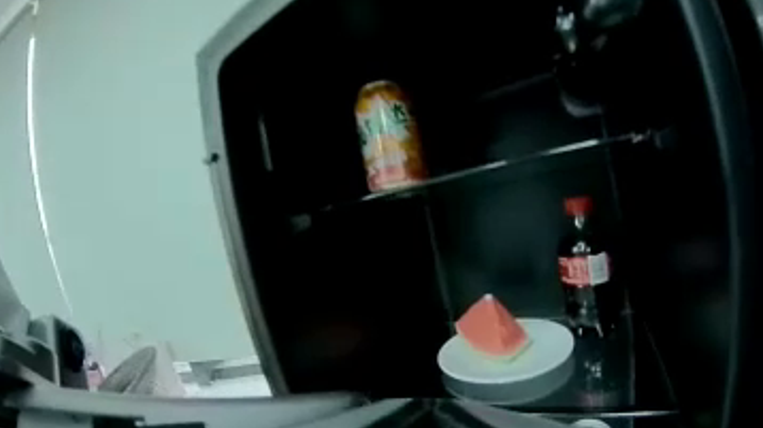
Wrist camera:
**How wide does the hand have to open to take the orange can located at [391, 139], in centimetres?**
5.4cm, roughly.

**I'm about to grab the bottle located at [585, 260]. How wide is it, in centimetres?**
5.6cm or so.

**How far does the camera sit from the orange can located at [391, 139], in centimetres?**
I'd say 29.7cm.

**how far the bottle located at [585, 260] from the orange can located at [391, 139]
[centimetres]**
It comes to 22.9cm.

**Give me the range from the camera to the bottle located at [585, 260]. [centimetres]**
It's roughly 31.2cm from the lens.

